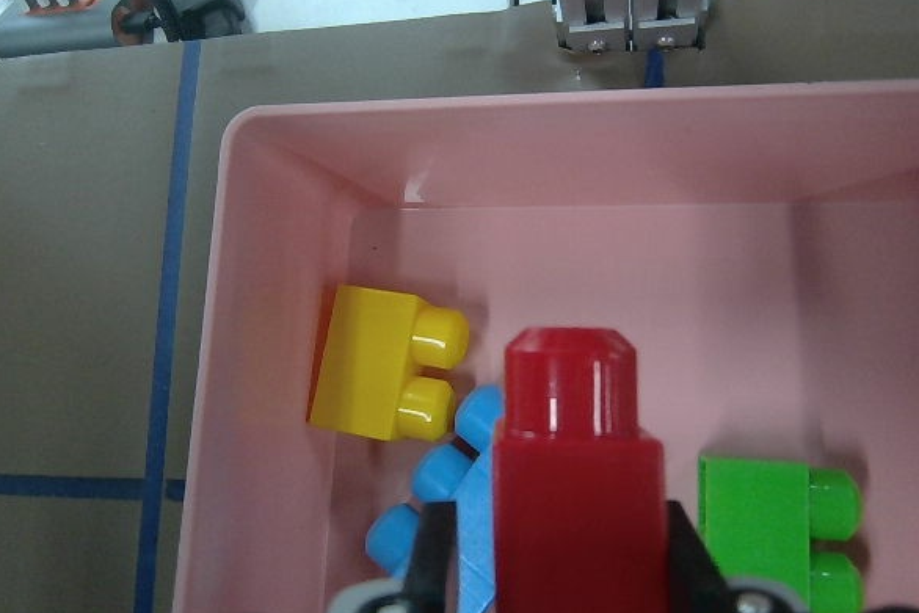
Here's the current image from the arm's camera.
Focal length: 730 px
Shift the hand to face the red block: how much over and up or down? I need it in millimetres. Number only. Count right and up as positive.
5, 21
